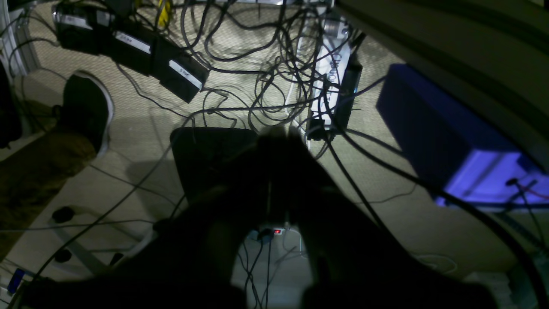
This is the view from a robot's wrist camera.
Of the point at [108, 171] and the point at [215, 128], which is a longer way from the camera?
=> The point at [108, 171].
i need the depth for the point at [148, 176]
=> 70.1 cm.
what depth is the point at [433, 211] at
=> 73.8 cm.
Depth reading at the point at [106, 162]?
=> 68.8 cm.
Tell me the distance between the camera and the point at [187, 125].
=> 58.3 cm.
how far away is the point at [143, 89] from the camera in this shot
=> 53.7 cm.
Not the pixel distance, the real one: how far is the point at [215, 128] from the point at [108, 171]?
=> 40.3 cm.
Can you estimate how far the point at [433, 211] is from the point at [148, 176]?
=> 89.6 cm.
